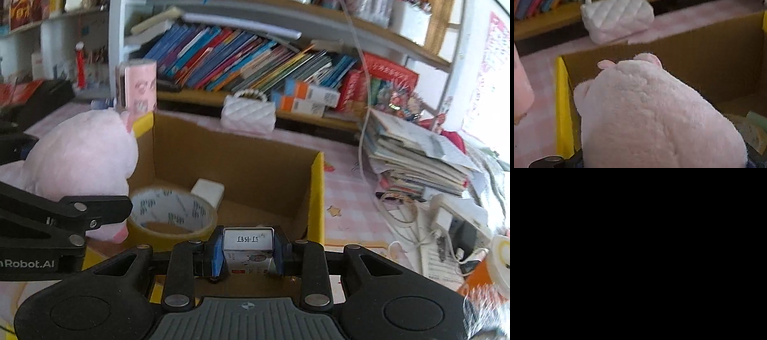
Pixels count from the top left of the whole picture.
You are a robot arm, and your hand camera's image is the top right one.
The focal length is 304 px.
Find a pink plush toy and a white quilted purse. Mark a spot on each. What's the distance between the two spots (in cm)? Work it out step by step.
Pink plush toy: at (659, 132), depth ≈ 11.0 cm
White quilted purse: at (618, 19), depth ≈ 53.1 cm
Offset in the image plane ≈ 14.3 cm
Depth offset = 53.1 - 11.0 = 42.1 cm
Distance = sqrt(offset in the image plane^2 + depth offset^2) = sqrt(14.3^2 + 42.1^2) = 44.5 cm
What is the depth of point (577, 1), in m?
0.64
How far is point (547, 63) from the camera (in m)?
0.51
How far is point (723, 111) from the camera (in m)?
0.38
